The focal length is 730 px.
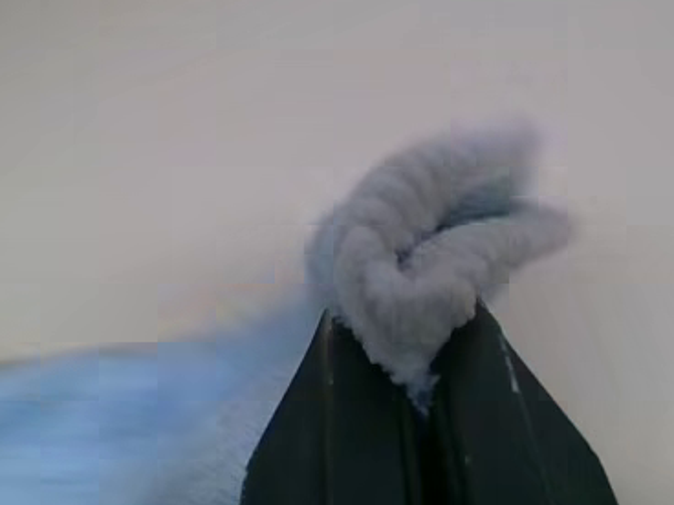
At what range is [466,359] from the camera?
71 mm

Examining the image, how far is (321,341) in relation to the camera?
74 mm

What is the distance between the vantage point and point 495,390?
0.07 meters

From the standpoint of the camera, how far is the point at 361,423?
0.07m

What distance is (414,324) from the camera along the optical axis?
0.07m

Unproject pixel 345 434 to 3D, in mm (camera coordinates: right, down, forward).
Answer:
(1, 16, 65)

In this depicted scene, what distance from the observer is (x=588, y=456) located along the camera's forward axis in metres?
0.07

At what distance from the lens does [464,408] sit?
6.7cm

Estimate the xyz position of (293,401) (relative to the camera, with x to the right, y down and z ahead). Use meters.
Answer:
(-0.004, 0.014, 0.069)

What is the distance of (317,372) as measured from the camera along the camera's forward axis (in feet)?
0.23

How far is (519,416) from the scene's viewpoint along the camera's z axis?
0.07m
